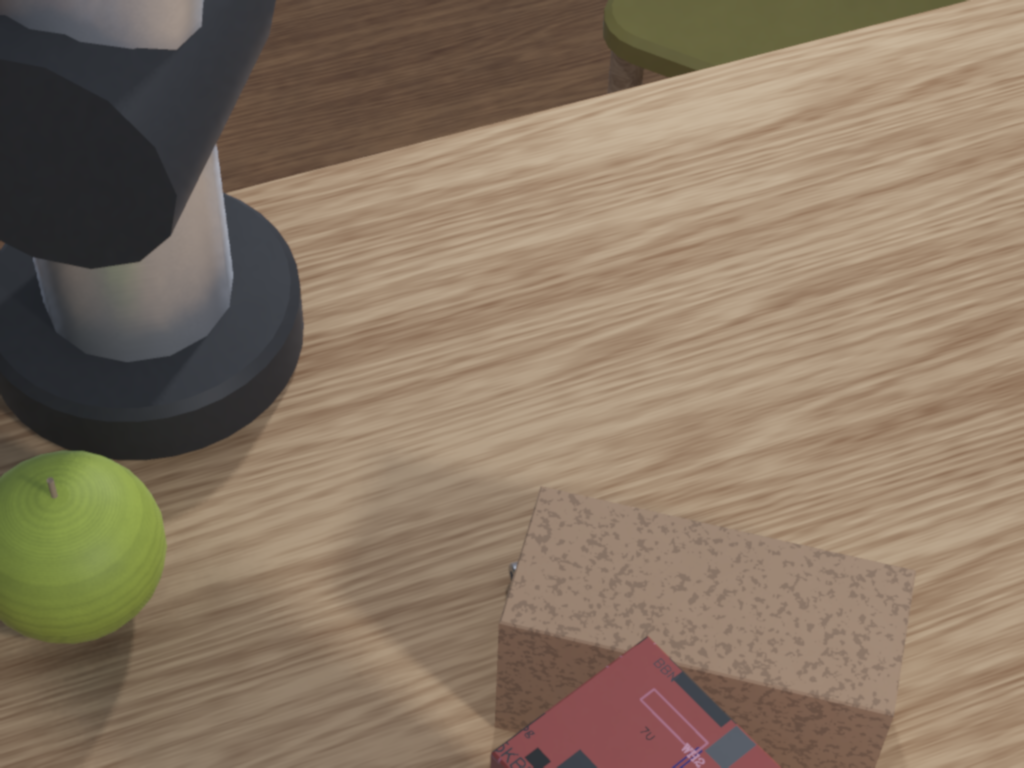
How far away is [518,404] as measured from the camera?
856 millimetres

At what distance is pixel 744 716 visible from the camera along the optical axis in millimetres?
704

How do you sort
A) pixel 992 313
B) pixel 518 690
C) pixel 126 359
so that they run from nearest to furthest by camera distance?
1. pixel 518 690
2. pixel 126 359
3. pixel 992 313

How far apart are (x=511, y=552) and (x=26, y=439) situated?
21.4 centimetres

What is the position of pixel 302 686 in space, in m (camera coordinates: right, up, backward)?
(-0.082, -0.118, -0.767)

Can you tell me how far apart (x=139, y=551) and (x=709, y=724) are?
0.262 meters

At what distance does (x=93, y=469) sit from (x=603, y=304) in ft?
0.842

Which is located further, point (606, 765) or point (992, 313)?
point (992, 313)

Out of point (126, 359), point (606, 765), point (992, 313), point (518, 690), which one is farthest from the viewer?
point (992, 313)

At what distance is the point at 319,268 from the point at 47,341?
0.136 m

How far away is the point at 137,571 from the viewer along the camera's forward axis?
2.440 ft

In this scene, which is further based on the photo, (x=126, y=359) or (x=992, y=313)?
(x=992, y=313)

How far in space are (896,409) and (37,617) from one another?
1.232 feet

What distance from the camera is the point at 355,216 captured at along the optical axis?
0.923 m

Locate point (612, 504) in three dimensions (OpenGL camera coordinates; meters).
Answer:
(0.037, -0.045, -0.729)

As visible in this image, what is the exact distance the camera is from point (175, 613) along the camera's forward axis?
786 millimetres

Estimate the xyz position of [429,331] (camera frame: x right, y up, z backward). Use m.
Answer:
(-0.037, 0.024, -0.881)

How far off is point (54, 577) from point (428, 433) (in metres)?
0.185

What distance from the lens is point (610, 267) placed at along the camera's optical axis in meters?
0.907

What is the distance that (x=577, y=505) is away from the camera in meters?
0.729

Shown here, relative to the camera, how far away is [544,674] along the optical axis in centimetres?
71.7

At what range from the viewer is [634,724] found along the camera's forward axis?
576 mm

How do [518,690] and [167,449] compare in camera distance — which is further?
[167,449]
